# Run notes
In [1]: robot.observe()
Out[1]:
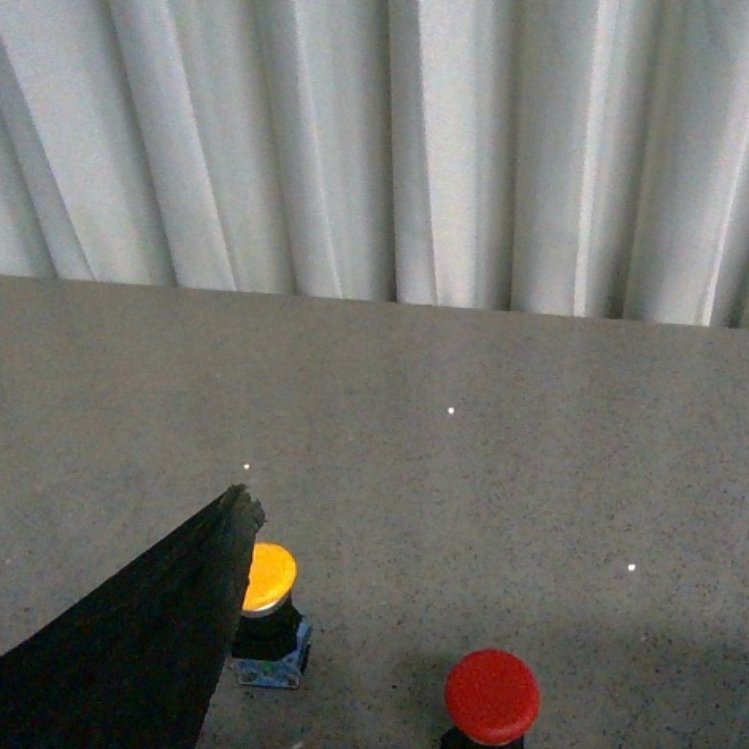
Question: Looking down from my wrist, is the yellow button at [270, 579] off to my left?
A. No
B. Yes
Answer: B

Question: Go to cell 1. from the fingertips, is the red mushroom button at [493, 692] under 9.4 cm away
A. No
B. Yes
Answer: A

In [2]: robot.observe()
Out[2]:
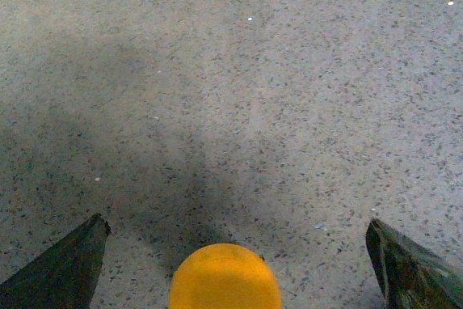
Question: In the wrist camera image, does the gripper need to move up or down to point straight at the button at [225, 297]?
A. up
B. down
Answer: B

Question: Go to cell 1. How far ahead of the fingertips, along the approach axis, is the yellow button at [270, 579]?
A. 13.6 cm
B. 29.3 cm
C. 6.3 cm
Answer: A

